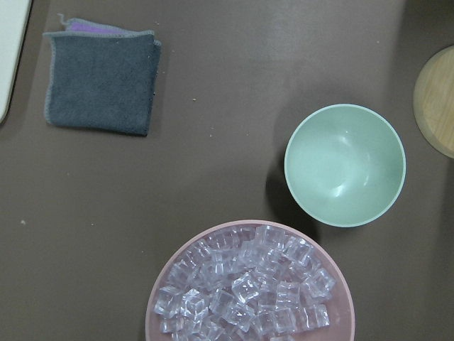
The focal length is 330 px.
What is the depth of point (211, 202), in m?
0.41
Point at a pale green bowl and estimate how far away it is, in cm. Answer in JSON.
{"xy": [344, 163], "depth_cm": 40.5}
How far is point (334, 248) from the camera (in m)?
0.41
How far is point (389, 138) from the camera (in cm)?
36.7
